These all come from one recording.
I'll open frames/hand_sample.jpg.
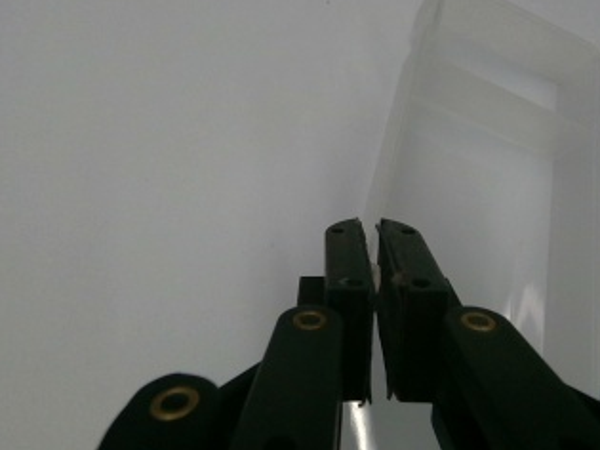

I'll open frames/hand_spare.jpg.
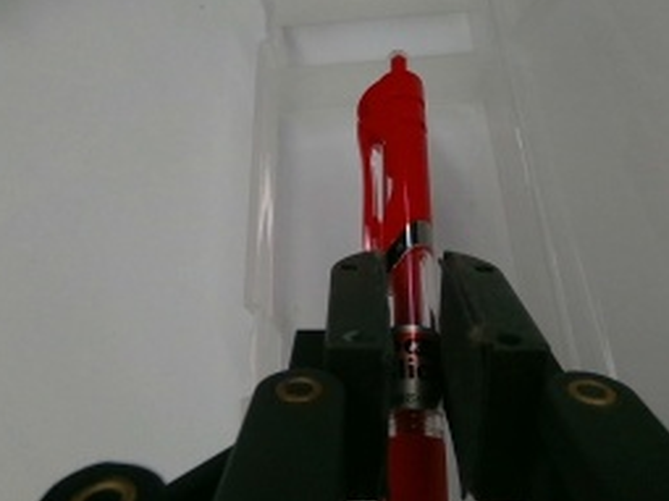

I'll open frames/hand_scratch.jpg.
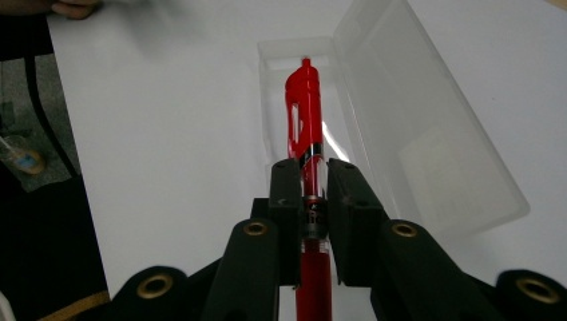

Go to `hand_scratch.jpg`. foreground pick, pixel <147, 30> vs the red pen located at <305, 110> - the red pen located at <305, 110>
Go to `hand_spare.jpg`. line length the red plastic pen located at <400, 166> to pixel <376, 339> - 4.5 centimetres
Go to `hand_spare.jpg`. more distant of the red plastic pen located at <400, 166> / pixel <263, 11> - pixel <263, 11>
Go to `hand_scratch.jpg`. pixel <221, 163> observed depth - 22.7 centimetres
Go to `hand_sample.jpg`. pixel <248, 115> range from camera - 15.7 centimetres
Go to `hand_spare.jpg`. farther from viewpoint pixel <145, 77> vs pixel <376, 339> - pixel <145, 77>
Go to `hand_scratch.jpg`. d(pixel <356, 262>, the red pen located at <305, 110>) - 5.9 centimetres
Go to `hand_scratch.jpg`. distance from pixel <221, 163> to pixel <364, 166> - 11.0 centimetres
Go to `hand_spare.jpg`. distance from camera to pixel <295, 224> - 16.8 centimetres
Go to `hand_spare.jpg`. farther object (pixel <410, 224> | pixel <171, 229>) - pixel <171, 229>
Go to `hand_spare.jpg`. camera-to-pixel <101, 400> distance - 15.0 centimetres
